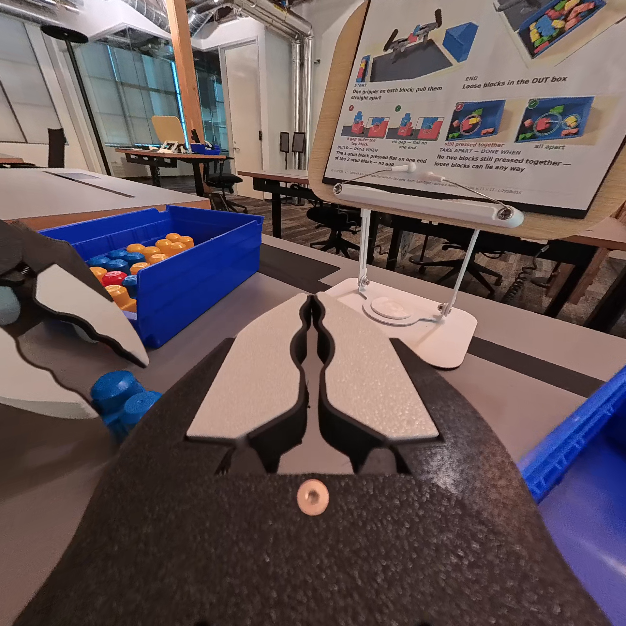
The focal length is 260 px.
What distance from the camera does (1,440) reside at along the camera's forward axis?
0.21m

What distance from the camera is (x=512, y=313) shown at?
16.85 inches

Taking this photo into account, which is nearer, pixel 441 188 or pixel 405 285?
pixel 441 188

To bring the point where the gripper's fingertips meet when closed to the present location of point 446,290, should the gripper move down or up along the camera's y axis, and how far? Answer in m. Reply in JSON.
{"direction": "up", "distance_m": 0.032}

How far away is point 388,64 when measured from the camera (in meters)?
0.31

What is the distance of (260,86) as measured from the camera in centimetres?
440.2

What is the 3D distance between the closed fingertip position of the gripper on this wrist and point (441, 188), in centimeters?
23.9

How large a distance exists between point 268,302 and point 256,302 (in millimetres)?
19

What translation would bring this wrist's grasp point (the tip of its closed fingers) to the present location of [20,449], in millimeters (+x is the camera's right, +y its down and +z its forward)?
(-226, 114, 59)

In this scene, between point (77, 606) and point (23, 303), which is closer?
point (77, 606)

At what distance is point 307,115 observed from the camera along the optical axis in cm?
462.0

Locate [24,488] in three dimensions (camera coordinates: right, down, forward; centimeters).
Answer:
(-19.9, 12.1, 18.1)

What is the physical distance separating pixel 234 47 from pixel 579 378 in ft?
21.24

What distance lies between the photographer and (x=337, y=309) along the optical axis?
11.2cm

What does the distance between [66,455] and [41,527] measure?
0.161 ft

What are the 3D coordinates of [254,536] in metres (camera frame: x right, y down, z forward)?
(-0.010, 0.038, 0.045)

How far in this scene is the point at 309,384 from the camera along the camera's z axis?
27.6 centimetres

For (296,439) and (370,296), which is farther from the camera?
(370,296)

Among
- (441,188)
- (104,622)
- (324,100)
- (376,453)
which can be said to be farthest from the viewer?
(324,100)

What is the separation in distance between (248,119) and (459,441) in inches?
243.99

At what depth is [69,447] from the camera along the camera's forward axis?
0.675 ft

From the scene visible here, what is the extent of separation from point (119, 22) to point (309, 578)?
21.589 ft

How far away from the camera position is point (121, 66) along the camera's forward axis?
494.1 cm

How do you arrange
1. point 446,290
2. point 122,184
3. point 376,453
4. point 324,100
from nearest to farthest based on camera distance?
point 376,453
point 324,100
point 446,290
point 122,184

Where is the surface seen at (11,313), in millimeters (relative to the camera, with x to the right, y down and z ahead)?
(-206, 0, 179)

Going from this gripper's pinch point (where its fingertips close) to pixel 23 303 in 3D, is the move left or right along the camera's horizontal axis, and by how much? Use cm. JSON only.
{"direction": "left", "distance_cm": 19.9}

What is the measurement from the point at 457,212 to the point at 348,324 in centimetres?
23.9
